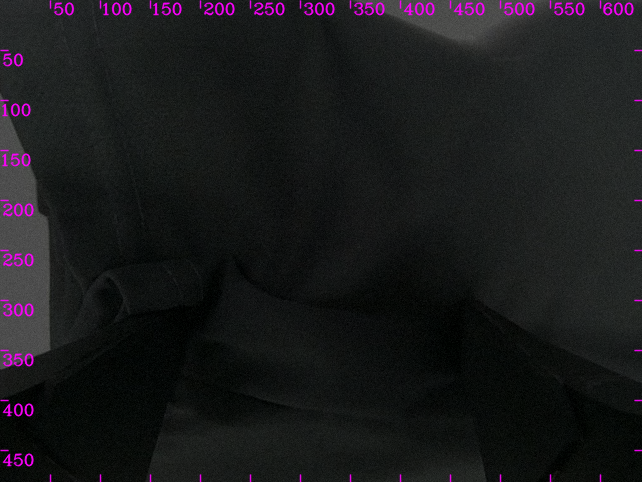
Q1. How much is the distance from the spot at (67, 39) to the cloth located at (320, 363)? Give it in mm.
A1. 106

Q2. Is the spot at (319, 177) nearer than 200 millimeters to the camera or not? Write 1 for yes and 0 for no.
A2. 1

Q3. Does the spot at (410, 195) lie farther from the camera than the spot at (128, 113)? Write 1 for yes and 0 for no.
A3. 1

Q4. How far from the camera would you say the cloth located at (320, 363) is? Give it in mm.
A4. 151

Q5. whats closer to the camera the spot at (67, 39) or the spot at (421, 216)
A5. spot at (67, 39)

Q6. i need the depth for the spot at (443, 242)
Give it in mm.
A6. 141

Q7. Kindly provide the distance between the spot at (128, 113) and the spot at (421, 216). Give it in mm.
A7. 79

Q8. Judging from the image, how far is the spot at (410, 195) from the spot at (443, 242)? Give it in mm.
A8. 18

